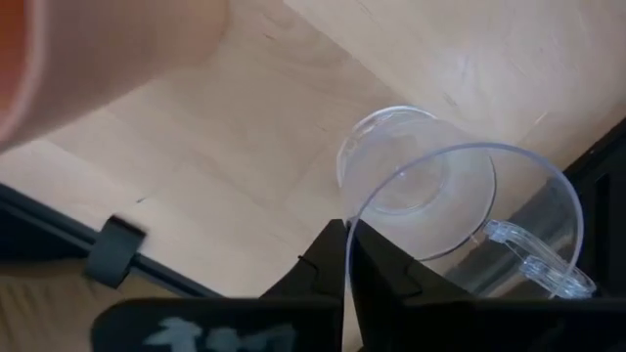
What's the distance from my viewpoint to point (486, 181)? (Unit: cm) Just the number. Answer: 20.0
What's the distance from my viewpoint to point (532, 93)? (Unit: cm) Just the number. Answer: 17.8
What's the distance from my viewpoint to point (391, 47)? (Unit: cm) Just the number. Answer: 16.7
What's the distance from my viewpoint to point (119, 173)? (Unit: cm) Just the number. Answer: 19.6
What's the distance from my viewpoint to point (166, 211)? (Unit: cm) Just the number. Answer: 20.8
